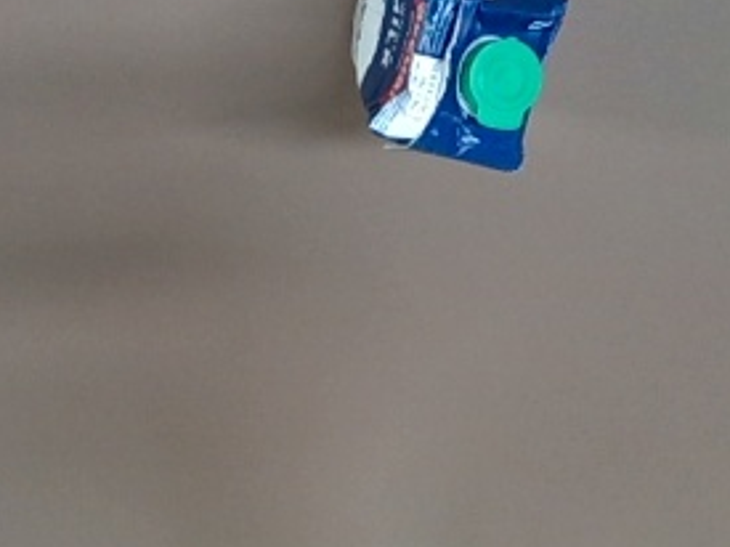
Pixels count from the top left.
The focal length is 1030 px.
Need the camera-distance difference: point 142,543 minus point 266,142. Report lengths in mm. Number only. 94
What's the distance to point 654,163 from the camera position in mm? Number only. 632
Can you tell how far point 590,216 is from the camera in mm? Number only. 641
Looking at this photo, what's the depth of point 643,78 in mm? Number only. 613
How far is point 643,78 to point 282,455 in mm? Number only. 328
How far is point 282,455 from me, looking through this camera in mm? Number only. 688
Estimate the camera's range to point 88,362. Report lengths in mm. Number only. 655
